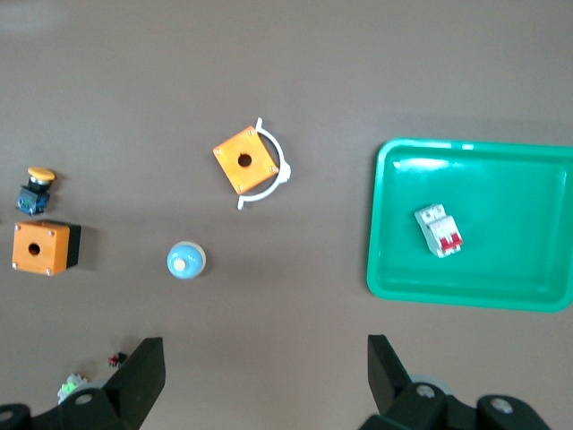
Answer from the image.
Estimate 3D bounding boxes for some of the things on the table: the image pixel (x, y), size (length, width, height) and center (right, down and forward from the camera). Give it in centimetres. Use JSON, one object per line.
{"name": "orange square box", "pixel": [45, 247], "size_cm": [8.4, 7.8, 6.5], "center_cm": [-40.8, 5.1, 59.8]}
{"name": "blue round knob", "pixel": [186, 260], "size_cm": [5.9, 5.8, 4.1], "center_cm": [-17.0, 7.7, 59.5]}

